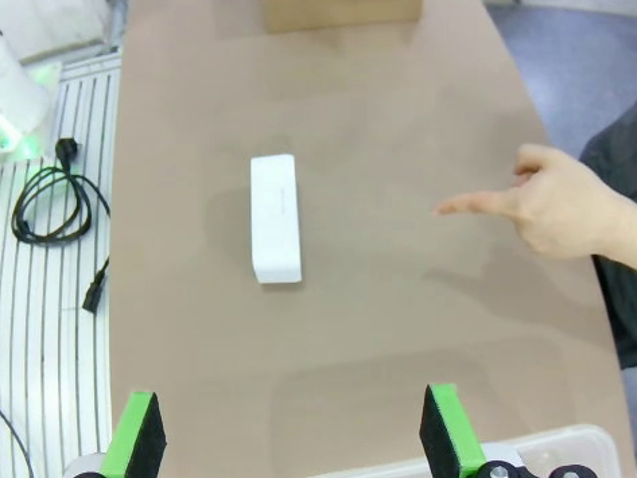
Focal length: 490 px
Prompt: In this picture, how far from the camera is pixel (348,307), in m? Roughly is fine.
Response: Looks like 0.54 metres.

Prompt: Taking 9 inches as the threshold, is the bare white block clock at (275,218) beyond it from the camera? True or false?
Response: True.

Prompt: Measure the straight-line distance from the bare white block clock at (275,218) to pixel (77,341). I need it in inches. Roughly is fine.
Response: It's about 15 inches.

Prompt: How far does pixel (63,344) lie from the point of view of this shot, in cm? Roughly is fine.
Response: 65 centimetres.

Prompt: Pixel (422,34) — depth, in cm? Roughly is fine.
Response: 71 centimetres.

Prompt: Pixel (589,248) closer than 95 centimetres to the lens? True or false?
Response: True.

